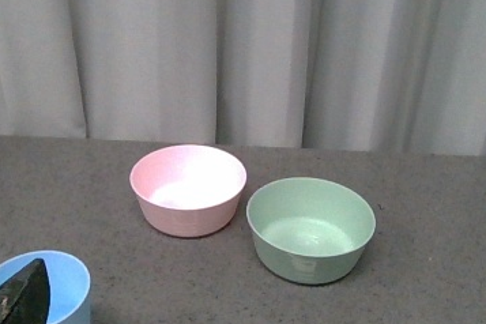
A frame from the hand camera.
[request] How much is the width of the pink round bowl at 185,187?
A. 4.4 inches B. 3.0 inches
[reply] A
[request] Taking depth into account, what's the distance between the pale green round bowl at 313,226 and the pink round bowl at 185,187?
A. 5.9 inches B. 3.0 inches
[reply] A
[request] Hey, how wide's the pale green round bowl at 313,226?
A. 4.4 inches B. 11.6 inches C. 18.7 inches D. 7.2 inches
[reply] A
